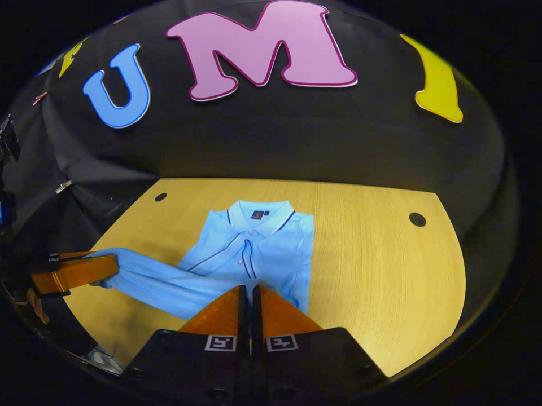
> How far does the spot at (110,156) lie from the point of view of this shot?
518 mm.
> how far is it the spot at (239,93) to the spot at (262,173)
296 mm.
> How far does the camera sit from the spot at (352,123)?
337 mm.
